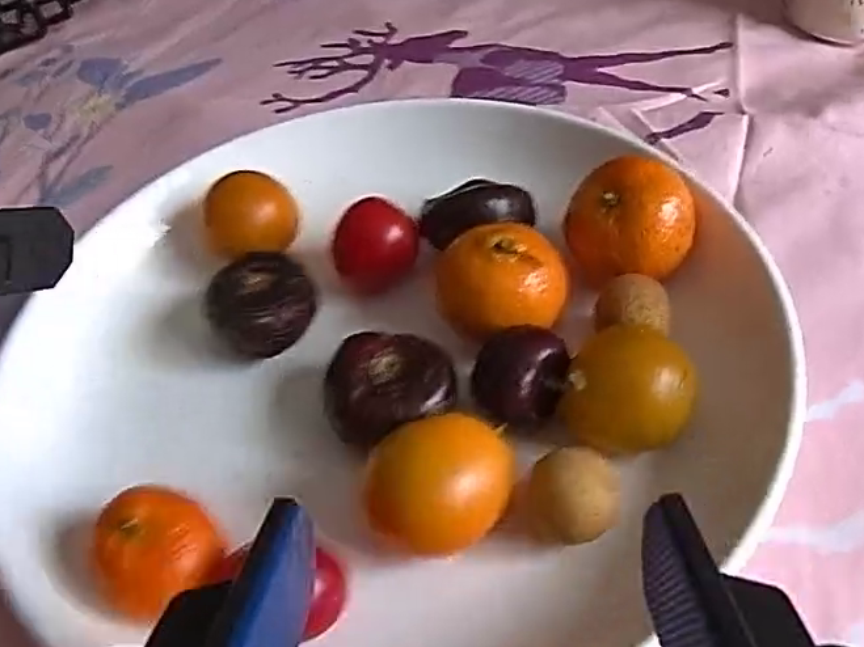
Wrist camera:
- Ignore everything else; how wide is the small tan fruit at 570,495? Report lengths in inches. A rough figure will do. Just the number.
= 1
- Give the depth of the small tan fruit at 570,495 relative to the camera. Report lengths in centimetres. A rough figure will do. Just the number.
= 20
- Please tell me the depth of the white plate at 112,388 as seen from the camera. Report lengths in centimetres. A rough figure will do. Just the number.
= 26
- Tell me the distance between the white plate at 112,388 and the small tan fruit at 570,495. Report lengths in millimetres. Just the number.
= 168
